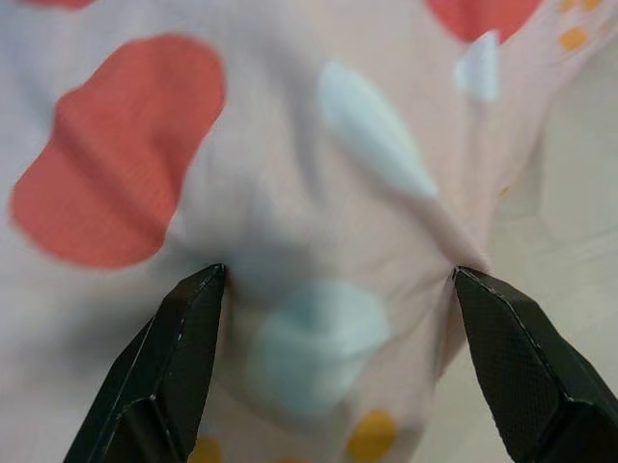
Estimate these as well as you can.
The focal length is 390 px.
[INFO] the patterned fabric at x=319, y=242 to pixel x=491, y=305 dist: 4 cm
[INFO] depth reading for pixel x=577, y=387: 7 cm
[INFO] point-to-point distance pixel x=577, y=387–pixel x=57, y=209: 12 cm
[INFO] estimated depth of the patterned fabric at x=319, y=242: 9 cm
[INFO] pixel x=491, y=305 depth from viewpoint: 9 cm
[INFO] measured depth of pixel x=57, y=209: 10 cm
